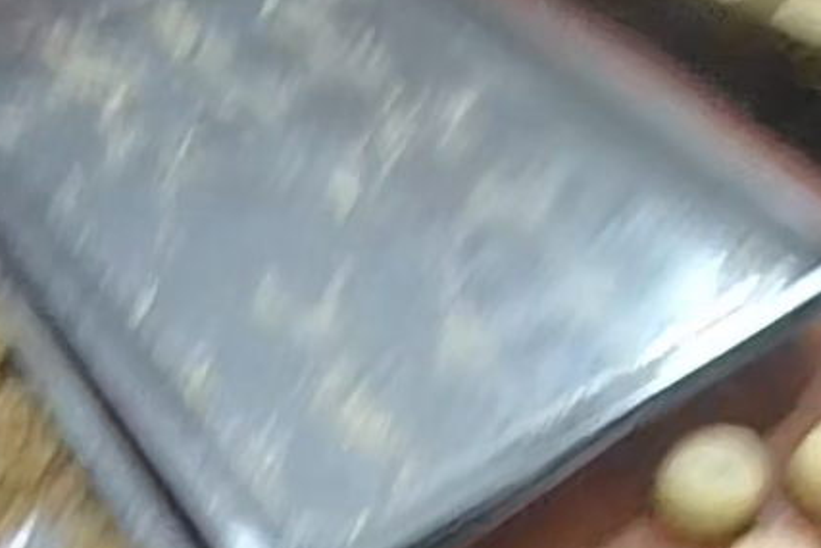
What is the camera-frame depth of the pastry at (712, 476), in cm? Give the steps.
Edge pixels: (652, 484), (771, 484)
True span across the view ≈ 6.4 cm
Span in the image = 771 - 652 = 119 px
Focal length ≈ 1110 px
Depth = focal length × true span / span in the image = 1110 × 6.4 / 119 = 59.7 cm
